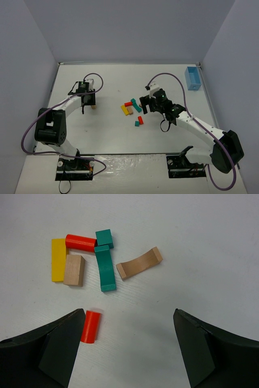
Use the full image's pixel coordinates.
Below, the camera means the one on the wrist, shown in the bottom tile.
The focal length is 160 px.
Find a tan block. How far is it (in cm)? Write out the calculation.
Pixel: (74, 270)
Endpoints: (72, 285), (76, 255)
Apparent span = √((76 − 72)² + (285 − 255)²) = 30 px
Physical span ≈ 5.1 cm
Depth = focal length × physical span / apparent span = 160 × 5.1 / 30 = 27.2 cm
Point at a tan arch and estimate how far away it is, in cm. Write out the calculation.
Pixel: (139, 263)
Endpoints: (119, 272), (160, 254)
Apparent span = √((160 − 119)² + (272 − 254)²) = 45 px
Physical span ≈ 7.4 cm
Depth = focal length × physical span / apparent span = 160 × 7.4 / 45 = 26.3 cm
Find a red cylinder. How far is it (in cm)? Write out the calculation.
Pixel: (81, 243)
Endpoints: (65, 240), (96, 246)
Apparent span = √((96 − 65)² + (246 − 240)²) = 32 px
Physical span ≈ 5.2 cm
Depth = focal length × physical span / apparent span = 160 × 5.2 / 32 = 26.0 cm
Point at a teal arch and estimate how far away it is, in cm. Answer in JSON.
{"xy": [104, 268], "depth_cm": 27.4}
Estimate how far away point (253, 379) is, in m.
0.056
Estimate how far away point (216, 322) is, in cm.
27.5
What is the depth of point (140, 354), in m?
0.268
